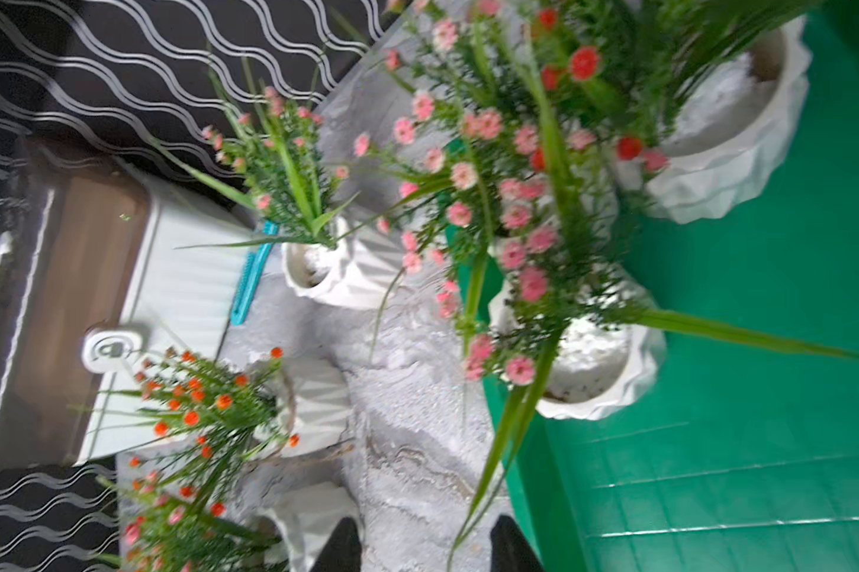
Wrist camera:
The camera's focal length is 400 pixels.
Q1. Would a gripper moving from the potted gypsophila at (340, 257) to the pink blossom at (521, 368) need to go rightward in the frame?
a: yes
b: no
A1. a: yes

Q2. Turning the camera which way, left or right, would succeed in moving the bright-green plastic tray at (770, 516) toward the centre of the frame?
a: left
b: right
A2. b: right

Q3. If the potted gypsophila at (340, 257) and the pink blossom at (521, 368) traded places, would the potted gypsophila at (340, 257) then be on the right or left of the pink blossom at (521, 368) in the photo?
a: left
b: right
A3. b: right

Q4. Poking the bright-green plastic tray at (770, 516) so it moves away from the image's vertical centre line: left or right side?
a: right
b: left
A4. b: left

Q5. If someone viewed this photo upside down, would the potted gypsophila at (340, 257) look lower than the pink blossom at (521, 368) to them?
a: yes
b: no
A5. a: yes

